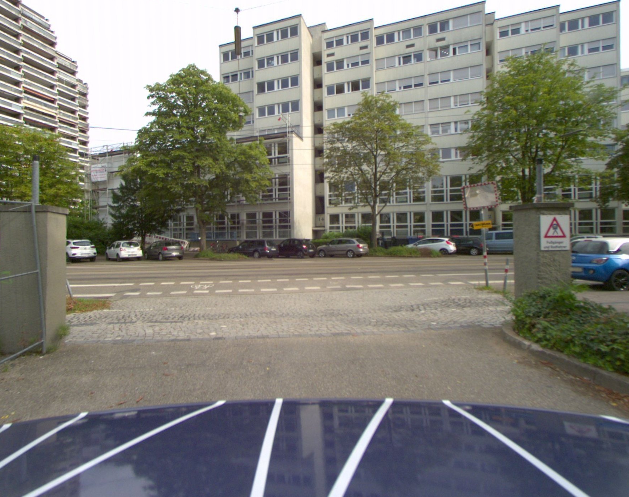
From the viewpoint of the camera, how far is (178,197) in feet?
82.8

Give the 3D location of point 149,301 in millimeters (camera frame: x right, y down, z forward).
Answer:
(-4957, 1587, 9265)

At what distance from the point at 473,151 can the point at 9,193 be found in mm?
38792

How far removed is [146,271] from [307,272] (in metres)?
8.30

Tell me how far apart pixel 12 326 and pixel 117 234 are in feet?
90.2

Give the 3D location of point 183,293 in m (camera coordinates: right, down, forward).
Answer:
(-4.33, 1.47, 10.28)

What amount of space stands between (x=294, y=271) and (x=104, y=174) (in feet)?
104

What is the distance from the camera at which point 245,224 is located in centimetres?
3334

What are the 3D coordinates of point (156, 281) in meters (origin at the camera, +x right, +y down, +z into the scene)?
(-6.35, 1.32, 12.42)

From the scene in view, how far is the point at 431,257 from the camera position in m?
24.3

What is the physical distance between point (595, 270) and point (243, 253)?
63.8ft

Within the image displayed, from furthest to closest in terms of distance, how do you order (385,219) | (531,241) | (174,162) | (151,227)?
(385,219), (151,227), (174,162), (531,241)

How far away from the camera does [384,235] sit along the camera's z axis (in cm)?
3844

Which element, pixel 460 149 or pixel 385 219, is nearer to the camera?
pixel 460 149

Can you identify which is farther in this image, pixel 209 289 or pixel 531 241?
pixel 209 289

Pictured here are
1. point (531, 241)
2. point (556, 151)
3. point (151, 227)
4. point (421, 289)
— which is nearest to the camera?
point (531, 241)

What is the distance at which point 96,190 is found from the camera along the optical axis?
35285 mm

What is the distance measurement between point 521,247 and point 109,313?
28.5 feet

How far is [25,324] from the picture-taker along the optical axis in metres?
3.78

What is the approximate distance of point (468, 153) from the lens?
3186 centimetres

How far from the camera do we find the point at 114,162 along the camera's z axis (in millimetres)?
35492

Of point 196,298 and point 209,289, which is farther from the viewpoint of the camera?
point 209,289

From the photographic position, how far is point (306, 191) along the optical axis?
35486mm
